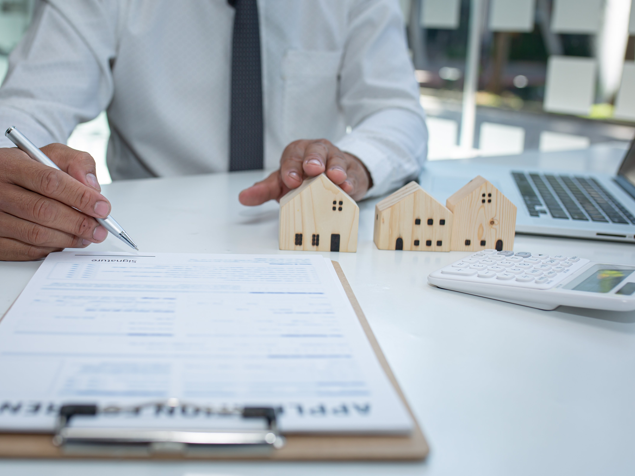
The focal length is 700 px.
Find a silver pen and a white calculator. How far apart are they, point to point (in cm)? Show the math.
Silver pen: pixel (47, 162), depth: about 53.5 cm
White calculator: pixel (551, 280), depth: about 46.8 cm
Gap across the image: about 36.6 cm
Depth gap = 53.5 - 46.8 = 6.7 cm
Straight-line distance = sqrt(gap across the image^2 + depth gap^2) = sqrt(36.6^2 + 6.7^2) = 37.2 cm
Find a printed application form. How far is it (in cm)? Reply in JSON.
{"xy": [179, 344], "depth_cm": 37.9}
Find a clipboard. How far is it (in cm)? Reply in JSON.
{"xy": [283, 454], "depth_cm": 30.8}
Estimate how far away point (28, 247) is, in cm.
52.5
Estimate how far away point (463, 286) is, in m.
0.49
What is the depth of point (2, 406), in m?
0.32
